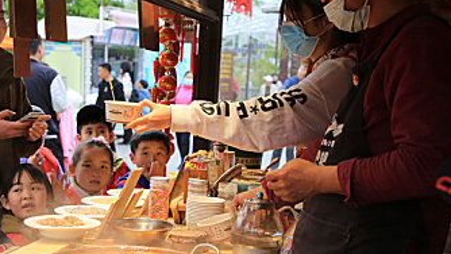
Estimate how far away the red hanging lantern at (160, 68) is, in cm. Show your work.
Opposite edges: (155, 58), (160, 76)
Actual span ≈ 15.4 cm
Span in pixels = √((160 - 155)² + (76 - 58)²) = 19 px
Focal length ≈ 590 px
Depth = focal length × actual span / span in pixels = 590 × 15.4 / 19 = 478.2 cm
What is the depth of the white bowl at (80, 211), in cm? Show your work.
Opposite edges: (56, 207), (106, 214)
Actual span ≈ 27.6 cm
Span in pixels = √((106 - 56)² + (214 - 207)²) = 50 px
Depth = focal length × actual span / span in pixels = 590 × 27.6 / 50 = 325.7 cm
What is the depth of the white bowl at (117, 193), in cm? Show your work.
Opposite edges: (107, 192), (146, 197)
Actual span ≈ 26.2 cm
Span in pixels = √((146 - 107)² + (197 - 192)²) = 39 px
Depth = focal length × actual span / span in pixels = 590 × 26.2 / 39 = 396.4 cm
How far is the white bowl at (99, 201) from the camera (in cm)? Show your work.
Opposite edges: (81, 199), (114, 202)
Actual span ≈ 20.2 cm
Span in pixels = √((114 - 81)² + (202 - 199)²) = 33 px
Depth = focal length × actual span / span in pixels = 590 × 20.2 / 33 = 361.2 cm
